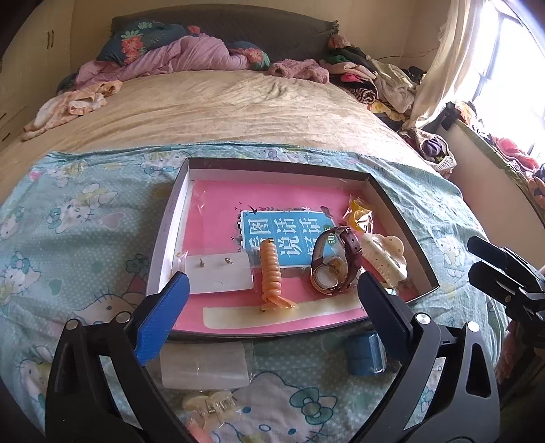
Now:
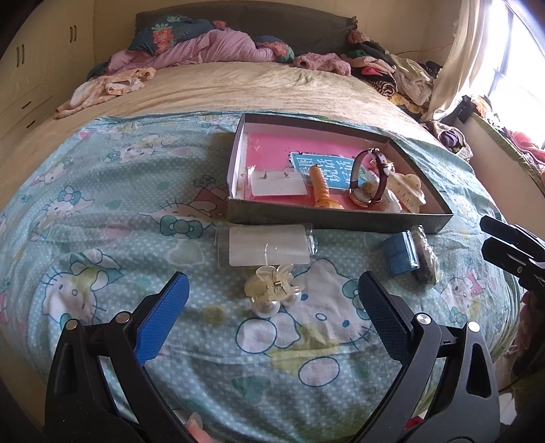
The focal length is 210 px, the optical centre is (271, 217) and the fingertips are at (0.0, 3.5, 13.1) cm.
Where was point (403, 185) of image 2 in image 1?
[382, 254]
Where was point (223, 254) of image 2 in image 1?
[156, 372]
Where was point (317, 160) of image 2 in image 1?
[274, 222]
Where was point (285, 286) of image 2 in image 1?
[221, 413]
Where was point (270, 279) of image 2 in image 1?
[204, 407]
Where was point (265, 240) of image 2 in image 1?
[197, 362]
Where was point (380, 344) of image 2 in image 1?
out of view
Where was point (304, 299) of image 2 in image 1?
[246, 411]
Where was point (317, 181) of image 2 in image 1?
[267, 269]
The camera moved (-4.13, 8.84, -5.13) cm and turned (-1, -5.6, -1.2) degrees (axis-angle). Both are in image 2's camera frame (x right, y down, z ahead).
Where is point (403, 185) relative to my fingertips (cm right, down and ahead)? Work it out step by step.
Match in image 1: (382, 254)
Lens distortion: too large to triangulate
Depth by eye: about 25.6 cm
Right of the camera: about 18.8 cm
Down from the camera: about -4.5 cm
Offset = (right, down, depth) - fingertips = (18.8, -4.5, 25.6) - (0.0, 3.5, 13.1) = (18.8, -8.0, 12.5) cm
Is that point where the fingertips would close? no
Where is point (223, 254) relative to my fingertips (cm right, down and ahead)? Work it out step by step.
Match in image 1: (156, 372)
Lens distortion: too large to triangulate
Depth by eye: about 17.7 cm
Right of the camera: about -4.2 cm
Down from the camera: about 3.2 cm
Offset = (right, down, depth) - fingertips = (-4.2, 3.2, 17.7) - (0.0, 3.5, 13.1) = (-4.2, -0.3, 4.6) cm
Is that point where the fingertips would close? no
